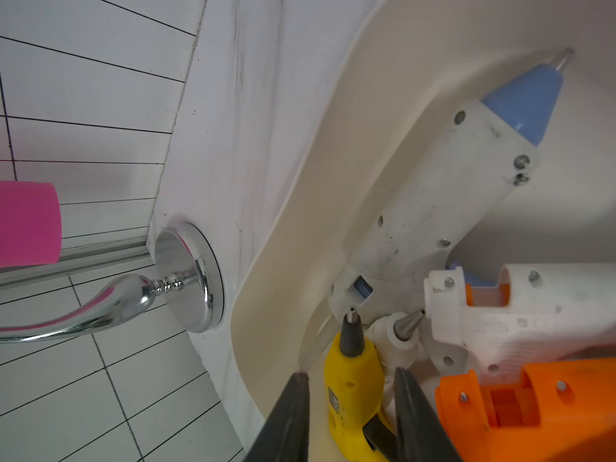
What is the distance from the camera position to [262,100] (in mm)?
231

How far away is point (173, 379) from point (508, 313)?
0.512 meters

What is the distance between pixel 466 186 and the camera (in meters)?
0.100

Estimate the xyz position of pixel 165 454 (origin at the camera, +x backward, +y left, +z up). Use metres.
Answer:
(-0.415, 0.200, -0.301)

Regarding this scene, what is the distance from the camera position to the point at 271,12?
0.206 meters

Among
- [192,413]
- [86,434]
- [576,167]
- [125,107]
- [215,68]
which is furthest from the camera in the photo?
[192,413]

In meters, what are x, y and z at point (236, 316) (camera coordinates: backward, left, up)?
(-0.185, 0.046, -0.053)

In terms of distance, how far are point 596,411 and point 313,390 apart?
0.539ft

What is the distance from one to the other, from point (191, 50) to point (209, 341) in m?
0.349

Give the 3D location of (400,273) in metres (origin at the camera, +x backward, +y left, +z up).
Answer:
(-0.132, -0.049, -0.021)

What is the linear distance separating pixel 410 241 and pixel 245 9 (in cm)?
22.4

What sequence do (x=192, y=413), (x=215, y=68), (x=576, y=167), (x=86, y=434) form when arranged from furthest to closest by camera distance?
(x=192, y=413) > (x=86, y=434) > (x=215, y=68) > (x=576, y=167)

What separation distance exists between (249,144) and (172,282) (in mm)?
220

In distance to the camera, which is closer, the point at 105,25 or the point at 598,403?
the point at 598,403

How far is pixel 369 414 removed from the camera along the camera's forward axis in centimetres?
14.0

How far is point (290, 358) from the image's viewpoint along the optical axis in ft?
0.728

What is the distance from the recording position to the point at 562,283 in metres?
0.084

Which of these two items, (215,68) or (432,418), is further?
(215,68)

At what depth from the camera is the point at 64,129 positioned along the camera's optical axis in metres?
0.332

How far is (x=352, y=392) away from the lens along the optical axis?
0.428 feet

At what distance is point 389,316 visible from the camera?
0.447 ft

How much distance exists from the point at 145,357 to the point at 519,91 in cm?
55.8

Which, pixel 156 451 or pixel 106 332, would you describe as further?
pixel 106 332
